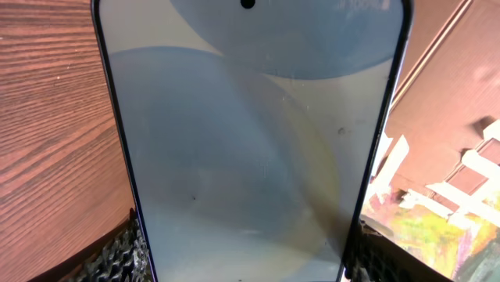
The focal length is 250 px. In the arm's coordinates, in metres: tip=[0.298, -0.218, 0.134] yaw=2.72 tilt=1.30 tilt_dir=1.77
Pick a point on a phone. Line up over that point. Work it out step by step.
Phone: at (252, 81)
Where the gripper would land: (248, 231)
Gap right in the image ≈ 0.038 m
Gap up in the image ≈ 0.040 m
Image right, in the arm's axes = (cos(yaw), sin(yaw)) = (cos(2.72), sin(2.72)) = (-0.912, 0.409)
Image up, in the arm's axes = (-sin(yaw), cos(yaw)) = (-0.409, -0.912)
Move = gap right × image right + gap up × image up = 0.038 × (-0.912, 0.409) + 0.040 × (-0.409, -0.912) = (-0.051, -0.021) m
Goal = tip + move = (0.298, -0.218) + (-0.051, -0.021) = (0.247, -0.239) m
Distance to move = √((-0.051)² + (-0.021)²) = 0.055 m
Lined up already (within 0.02 m)? 0.055 ≥ 0.02, so no
